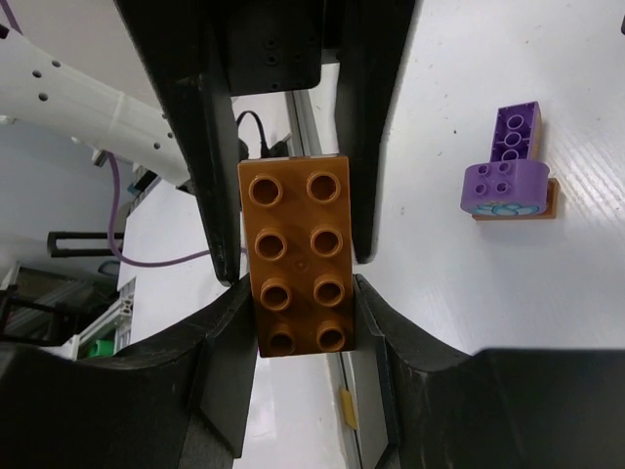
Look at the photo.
Are my fingertips within 0.8 in of the orange-brown brick seen at 295,258? Format: JSON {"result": false}
